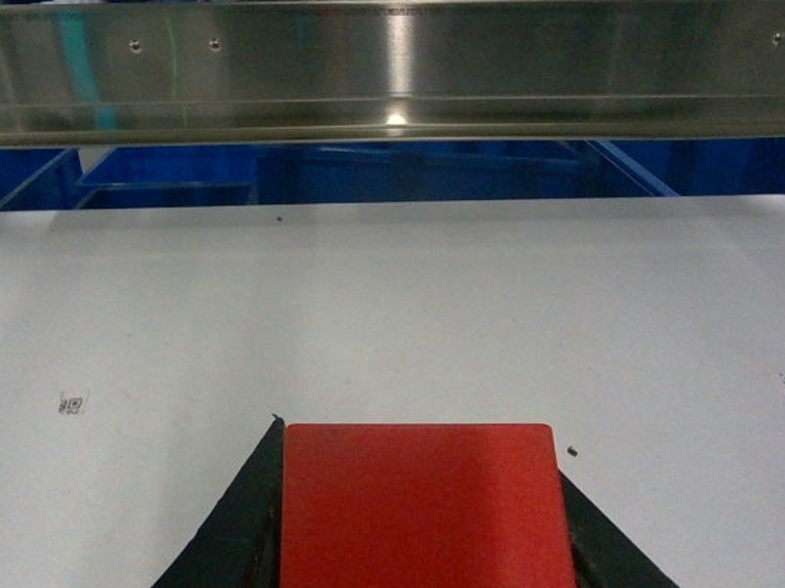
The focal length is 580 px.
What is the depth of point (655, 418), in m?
0.351
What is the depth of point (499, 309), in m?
0.424
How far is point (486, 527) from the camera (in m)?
0.067
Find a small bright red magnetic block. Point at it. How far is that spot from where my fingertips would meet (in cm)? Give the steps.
Where the fingertips would meet: pixel (398, 446), depth ≈ 10.1 cm
Small bright red magnetic block: pixel (427, 535), depth ≈ 6.7 cm
Forward = object depth - fingertip depth = 6.7 - 10.1 = -3.4 cm
Right of the fingertips ≈ 0.0 cm
Down from the fingertips ≈ 0.3 cm
Total distance = √(forward² + right² + down²) = √((-3.4)² + 0.0² + 0.3²) = 3.4 cm
